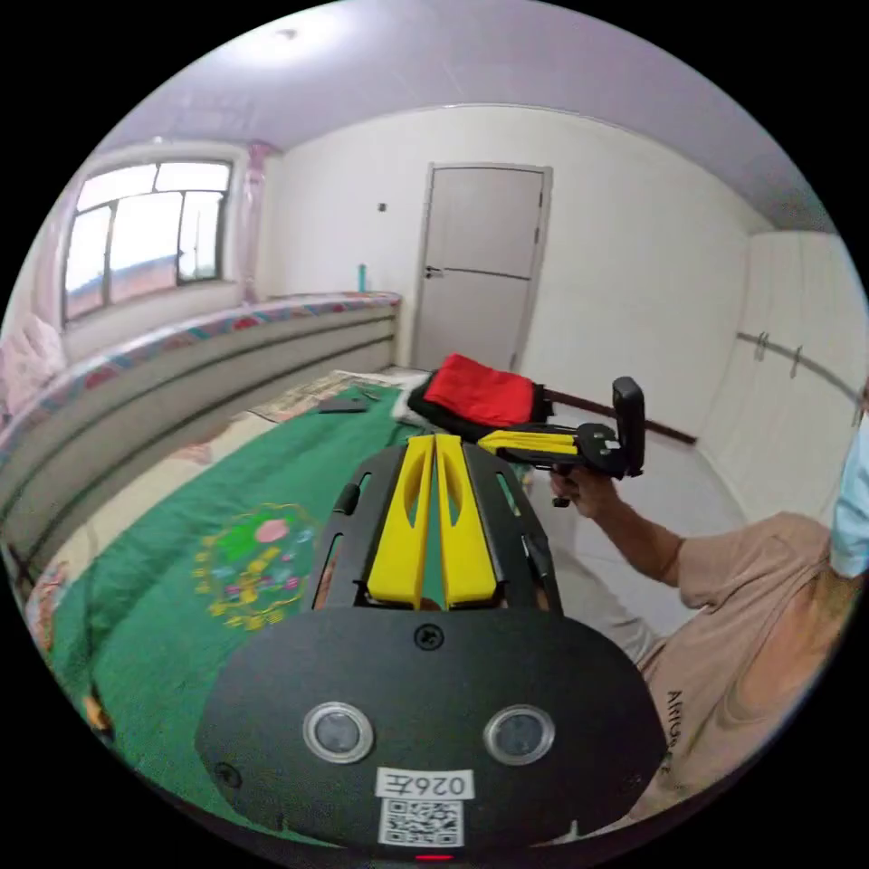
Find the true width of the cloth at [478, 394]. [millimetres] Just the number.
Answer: 297
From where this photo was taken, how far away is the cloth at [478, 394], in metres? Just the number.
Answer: 0.73
